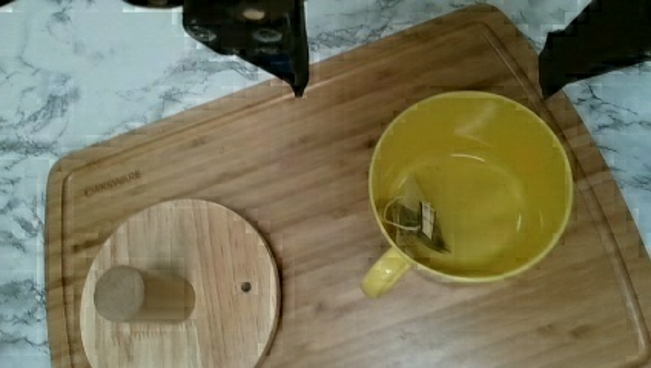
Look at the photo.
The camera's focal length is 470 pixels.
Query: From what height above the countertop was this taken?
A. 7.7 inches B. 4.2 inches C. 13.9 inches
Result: C.
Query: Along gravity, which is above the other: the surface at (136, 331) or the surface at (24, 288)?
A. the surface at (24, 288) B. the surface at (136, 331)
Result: B.
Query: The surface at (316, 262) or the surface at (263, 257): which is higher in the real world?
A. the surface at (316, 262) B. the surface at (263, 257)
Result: B.
